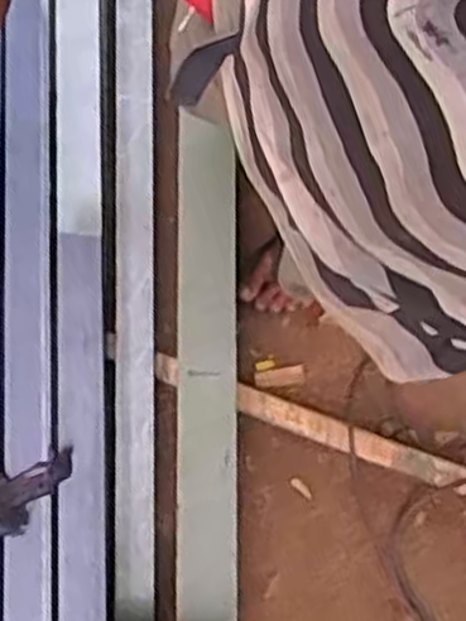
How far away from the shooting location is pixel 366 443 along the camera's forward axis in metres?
1.39

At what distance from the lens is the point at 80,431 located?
1.14m

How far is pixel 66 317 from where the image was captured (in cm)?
112.8

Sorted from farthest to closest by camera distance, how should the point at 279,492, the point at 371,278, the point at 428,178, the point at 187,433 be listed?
the point at 279,492 > the point at 187,433 > the point at 371,278 > the point at 428,178

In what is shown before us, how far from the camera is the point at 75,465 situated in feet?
3.72

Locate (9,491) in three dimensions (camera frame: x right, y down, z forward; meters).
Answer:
(-0.264, 0.211, 1.111)

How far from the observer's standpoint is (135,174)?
1283mm

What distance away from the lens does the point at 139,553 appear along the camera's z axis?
1229mm

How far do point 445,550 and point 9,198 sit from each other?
827mm

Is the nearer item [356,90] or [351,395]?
[356,90]

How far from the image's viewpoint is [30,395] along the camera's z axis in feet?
3.73

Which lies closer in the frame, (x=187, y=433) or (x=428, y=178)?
(x=428, y=178)

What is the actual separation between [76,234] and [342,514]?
0.60 m

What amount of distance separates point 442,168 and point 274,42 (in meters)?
0.13

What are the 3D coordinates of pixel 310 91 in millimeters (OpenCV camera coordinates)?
(37, -106, 438)

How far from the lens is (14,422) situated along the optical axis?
1.13 meters

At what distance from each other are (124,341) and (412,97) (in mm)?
929

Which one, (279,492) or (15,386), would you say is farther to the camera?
(279,492)

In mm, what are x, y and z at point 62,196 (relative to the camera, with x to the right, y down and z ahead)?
(-217, -145, 1158)

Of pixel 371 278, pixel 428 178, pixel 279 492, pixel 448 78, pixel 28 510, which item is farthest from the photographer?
pixel 279 492

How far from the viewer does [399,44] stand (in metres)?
0.34

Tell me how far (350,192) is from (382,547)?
107.4 cm

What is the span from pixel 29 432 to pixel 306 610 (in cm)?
54.2
